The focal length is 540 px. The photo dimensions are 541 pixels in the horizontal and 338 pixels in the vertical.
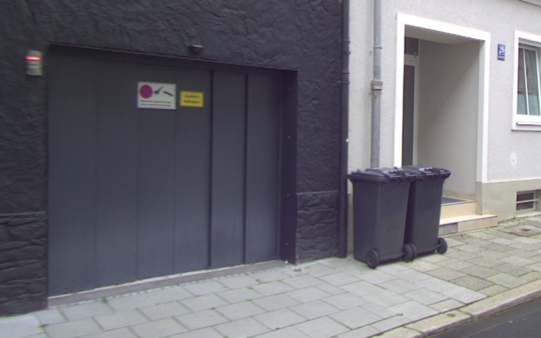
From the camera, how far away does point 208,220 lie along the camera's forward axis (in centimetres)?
613

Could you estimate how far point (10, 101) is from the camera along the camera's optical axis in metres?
4.74

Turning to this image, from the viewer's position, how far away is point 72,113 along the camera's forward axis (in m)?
5.31

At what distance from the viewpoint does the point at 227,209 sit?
6212 mm

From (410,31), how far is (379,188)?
3.01 meters

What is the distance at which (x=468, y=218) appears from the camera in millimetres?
7784

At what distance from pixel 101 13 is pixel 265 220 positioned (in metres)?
2.74

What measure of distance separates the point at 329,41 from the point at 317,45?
0.61ft

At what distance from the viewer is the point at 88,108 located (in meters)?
5.40

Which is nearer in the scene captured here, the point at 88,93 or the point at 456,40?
the point at 88,93

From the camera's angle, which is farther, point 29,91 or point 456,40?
point 456,40

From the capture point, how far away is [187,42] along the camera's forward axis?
547cm

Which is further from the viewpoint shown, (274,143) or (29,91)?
(274,143)

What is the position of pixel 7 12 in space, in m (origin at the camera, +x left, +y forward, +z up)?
(2.05, 4.67, 1.21)

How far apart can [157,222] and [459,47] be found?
5485 millimetres

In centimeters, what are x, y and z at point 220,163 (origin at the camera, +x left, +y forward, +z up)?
(52, 619, 7)

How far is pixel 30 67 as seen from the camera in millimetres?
4788

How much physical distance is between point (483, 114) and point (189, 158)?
4701 mm

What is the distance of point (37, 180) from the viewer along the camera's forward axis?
489 centimetres

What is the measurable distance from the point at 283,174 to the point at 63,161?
7.60 feet

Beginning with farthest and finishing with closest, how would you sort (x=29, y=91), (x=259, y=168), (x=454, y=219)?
(x=454, y=219) > (x=259, y=168) > (x=29, y=91)

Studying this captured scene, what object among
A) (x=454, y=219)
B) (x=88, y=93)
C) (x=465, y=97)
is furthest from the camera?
(x=465, y=97)

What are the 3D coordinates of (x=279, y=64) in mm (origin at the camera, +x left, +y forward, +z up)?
(-107, 6117, 1127)
